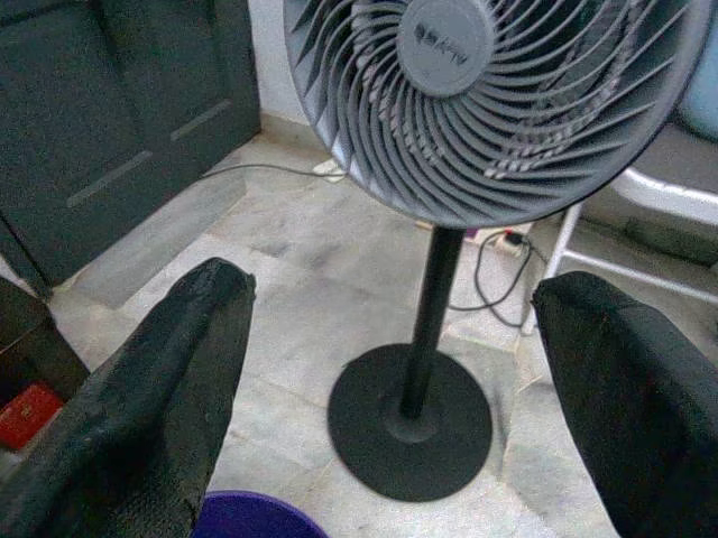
distance from point [484, 386] to point [63, 30] (cm) ... 102.2
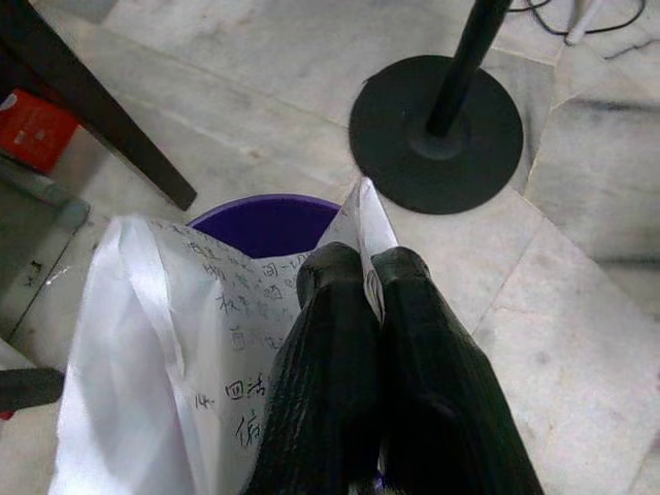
distance from point [539, 243] to point [360, 200] (cm) ... 66.4
